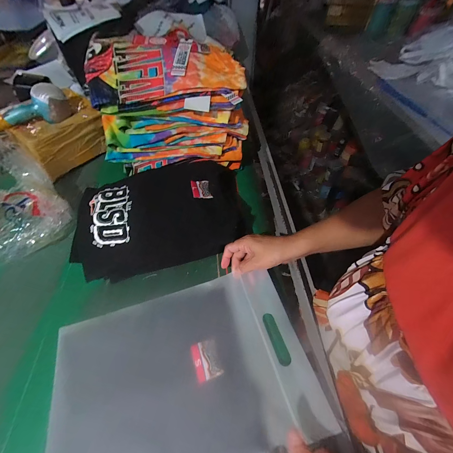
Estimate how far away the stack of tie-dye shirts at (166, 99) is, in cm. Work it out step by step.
Endpoints: (86, 84), (247, 84)
Physical size ≈ 35.6 cm
Size in pixels = 247 − 86 = 161 px
Focal length ≈ 210 px
Distance = focal length × physical size ÷ size in pixels = 210 × 35.6 ÷ 161 = 46.4 cm
